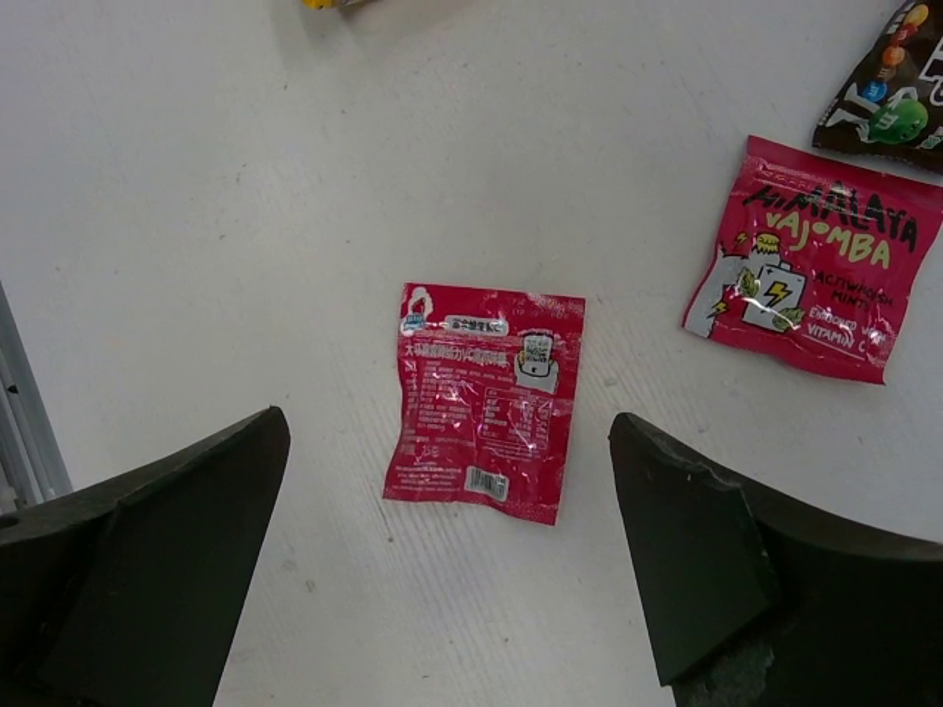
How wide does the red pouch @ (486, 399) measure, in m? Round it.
Around 0.08 m across.
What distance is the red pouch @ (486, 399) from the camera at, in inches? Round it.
11 in.
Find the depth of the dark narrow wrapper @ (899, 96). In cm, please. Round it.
The dark narrow wrapper @ (899, 96) sits about 25 cm away.
